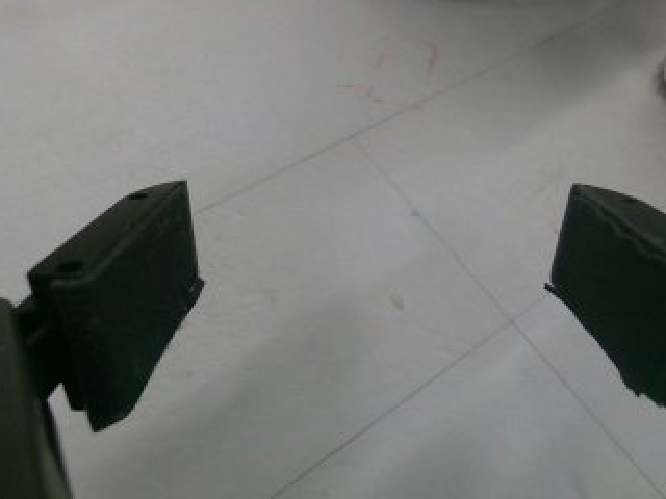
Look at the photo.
true distance point (452,346) to point (381,431): 3 cm
depth reading for point (502,358): 14 cm
point (327,283) depth estimate: 15 cm
estimated 3D distance, point (502,358) to point (552,142): 10 cm
